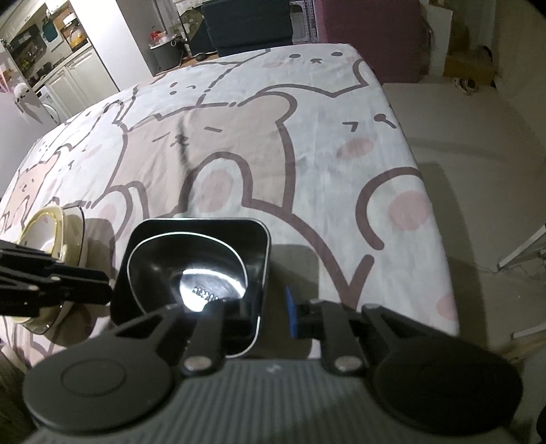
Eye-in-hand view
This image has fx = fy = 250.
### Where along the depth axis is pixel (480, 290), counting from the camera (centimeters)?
Somewhere near 81.7 cm.

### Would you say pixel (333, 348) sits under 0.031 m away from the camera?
no

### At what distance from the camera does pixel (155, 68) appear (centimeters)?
181.1 cm or so.

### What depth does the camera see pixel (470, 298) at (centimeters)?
Approximately 81.5 cm.

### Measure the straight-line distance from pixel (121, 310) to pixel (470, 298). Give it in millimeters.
Looks like 1181 mm.

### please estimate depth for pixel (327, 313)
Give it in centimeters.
Approximately 8.8 cm.

